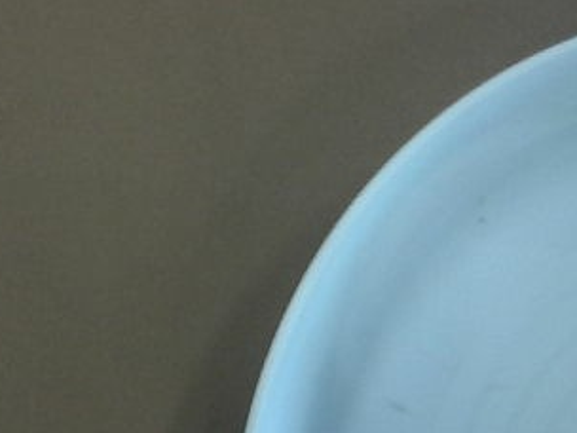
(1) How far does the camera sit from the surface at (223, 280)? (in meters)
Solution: 0.164 m
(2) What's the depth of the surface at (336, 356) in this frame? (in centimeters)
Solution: 15.6 cm
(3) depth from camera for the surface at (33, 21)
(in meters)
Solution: 0.162 m
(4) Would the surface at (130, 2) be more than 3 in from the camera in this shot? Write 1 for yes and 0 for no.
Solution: 1
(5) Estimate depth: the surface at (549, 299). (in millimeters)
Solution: 166 mm
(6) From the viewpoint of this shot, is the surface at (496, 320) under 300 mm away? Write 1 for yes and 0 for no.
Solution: 1
